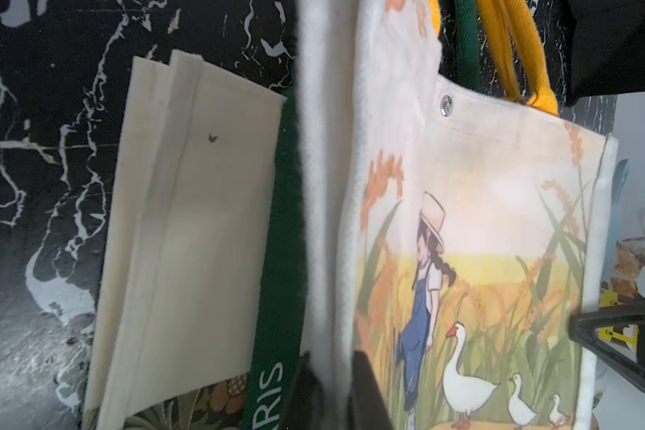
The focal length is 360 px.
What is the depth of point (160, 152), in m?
0.172
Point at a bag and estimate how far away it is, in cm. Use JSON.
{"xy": [178, 302], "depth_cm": 18.3}
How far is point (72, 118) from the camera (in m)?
0.150
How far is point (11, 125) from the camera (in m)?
0.138
